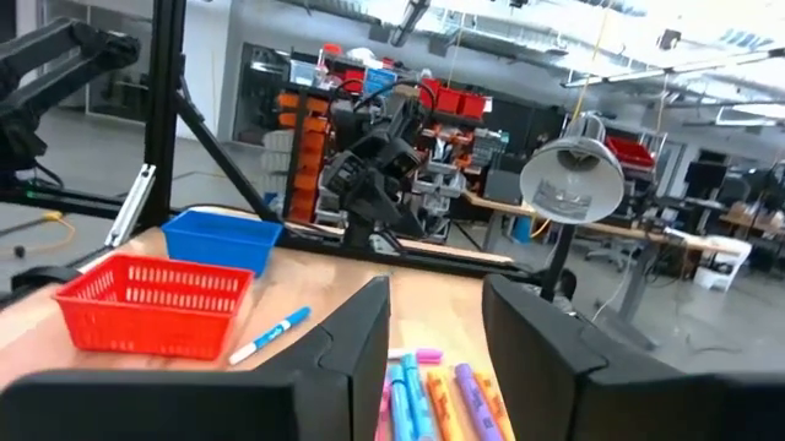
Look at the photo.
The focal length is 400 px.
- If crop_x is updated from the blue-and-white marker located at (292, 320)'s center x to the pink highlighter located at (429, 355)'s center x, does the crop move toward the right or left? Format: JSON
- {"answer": "right"}
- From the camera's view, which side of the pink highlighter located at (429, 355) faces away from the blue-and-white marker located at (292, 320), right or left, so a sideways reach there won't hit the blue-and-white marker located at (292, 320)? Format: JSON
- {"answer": "right"}
